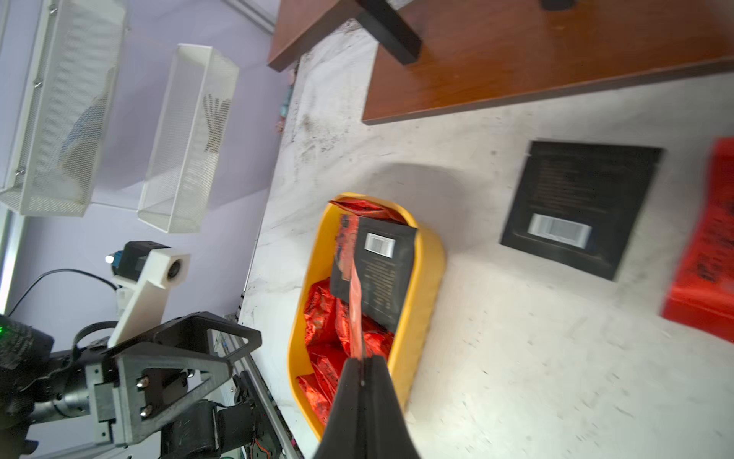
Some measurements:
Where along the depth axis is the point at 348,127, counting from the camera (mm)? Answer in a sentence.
The distance from the camera to the point at 348,127 is 436 millimeters.
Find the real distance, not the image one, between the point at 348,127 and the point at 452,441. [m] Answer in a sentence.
The real-world distance between the point at 348,127 and the point at 452,441 is approximately 0.408 meters.
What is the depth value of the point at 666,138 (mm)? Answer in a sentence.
Looking through the camera, the point at 666,138 is about 170 millimeters away.
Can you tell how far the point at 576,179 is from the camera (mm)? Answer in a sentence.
Looking through the camera, the point at 576,179 is about 199 millimeters away.
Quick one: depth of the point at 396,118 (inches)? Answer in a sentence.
From the viewpoint of this photo, the point at 396,118 is 13.5 inches away.
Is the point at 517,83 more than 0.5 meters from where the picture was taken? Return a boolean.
False
